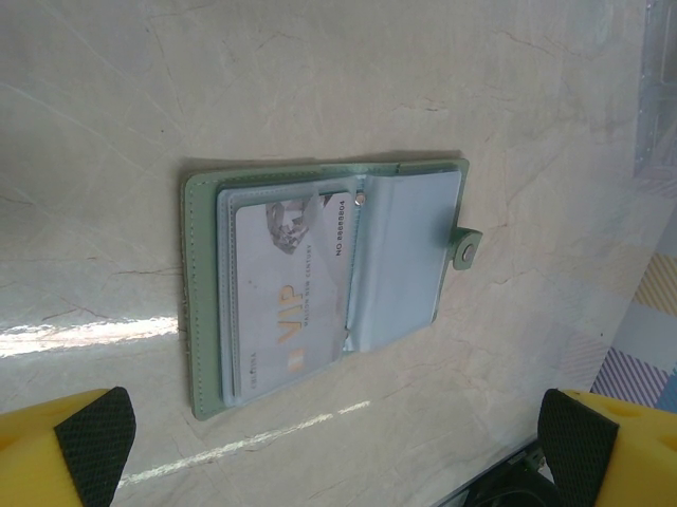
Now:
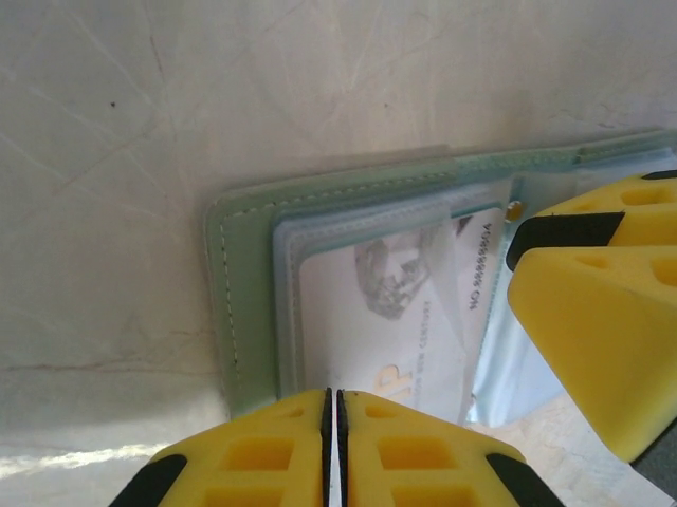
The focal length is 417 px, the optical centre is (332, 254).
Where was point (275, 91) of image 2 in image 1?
[236, 115]
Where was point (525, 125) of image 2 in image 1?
[378, 115]
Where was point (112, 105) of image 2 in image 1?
[162, 131]
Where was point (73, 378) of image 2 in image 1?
[147, 278]
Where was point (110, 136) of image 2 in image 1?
[161, 146]
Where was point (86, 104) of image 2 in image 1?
[151, 131]
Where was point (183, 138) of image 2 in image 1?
[194, 143]
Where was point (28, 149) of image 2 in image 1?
[127, 156]
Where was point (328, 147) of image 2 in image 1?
[266, 140]
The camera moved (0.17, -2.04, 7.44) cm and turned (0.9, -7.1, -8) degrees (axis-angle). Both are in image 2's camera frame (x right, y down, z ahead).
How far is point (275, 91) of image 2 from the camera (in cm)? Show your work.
Same point in image 1: (236, 115)
Lens distortion: small
Corrected for the turn = (236, 115) rotated by (-0.9, 7.1, 8) degrees = (309, 116)
Shift in x = 309 - 275 = 34 px
Pixels from centre = 309 - 332 = -23 px
Depth = (focal length × move right - pixels from centre × move ahead) / shift = (417 × 0.17 - (-23) × 7.44) / 34 = (70.89 - (-171.12)) / 34 = 242.01 / 34 = 7.1 cm
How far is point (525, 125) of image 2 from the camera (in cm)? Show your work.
Same point in image 1: (378, 115)
Lens distortion: small
Corrected for the turn = (378, 115) rotated by (-0.9, 7.1, 8) degrees = (450, 130)
Shift in x = 450 - 525 = -75 px
Pixels from centre = 450 - 332 = 118 px
Depth = (focal length × move right - pixels from centre × move ahead) / shift = (417 × 0.17 - 118 × 7.44) / (-75) = (70.89 - 877.92) / (-75) = -807.03 / (-75) = 10.8 cm
